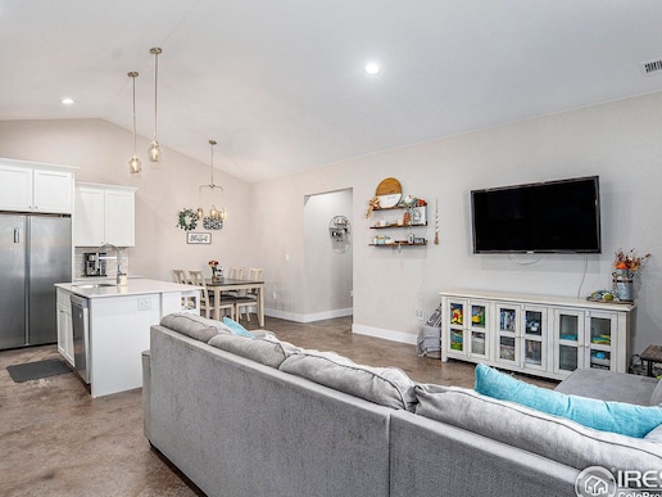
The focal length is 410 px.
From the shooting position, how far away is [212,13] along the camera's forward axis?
133 inches

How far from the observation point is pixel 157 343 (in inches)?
96.6

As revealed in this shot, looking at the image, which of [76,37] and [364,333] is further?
[364,333]

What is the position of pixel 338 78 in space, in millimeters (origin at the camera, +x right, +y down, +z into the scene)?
(70, -1730, 4151)

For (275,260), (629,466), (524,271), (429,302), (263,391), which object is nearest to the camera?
(629,466)

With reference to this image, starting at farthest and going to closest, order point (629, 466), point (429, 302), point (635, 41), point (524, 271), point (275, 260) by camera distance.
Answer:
point (275, 260), point (429, 302), point (524, 271), point (635, 41), point (629, 466)

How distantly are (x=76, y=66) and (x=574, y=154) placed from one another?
204 inches

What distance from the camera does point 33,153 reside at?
575cm

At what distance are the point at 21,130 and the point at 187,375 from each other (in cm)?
556

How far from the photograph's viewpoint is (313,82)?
429 centimetres

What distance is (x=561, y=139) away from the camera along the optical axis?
4.15 meters

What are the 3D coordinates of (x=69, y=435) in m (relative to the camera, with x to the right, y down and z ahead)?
(-1.81, 1.29, 2.81)

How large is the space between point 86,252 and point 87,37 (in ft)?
12.0

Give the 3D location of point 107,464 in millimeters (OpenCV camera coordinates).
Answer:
(-1352, 1299, 2460)

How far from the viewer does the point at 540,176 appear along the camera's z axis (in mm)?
4297

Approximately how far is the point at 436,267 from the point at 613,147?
219 centimetres

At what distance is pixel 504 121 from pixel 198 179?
533cm

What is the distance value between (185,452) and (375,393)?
1393 mm

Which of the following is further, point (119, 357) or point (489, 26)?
point (119, 357)

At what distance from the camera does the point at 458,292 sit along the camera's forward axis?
4628 millimetres

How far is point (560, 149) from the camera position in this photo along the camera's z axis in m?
4.16

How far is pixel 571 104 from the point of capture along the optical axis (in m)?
4.00

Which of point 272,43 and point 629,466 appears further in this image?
point 272,43
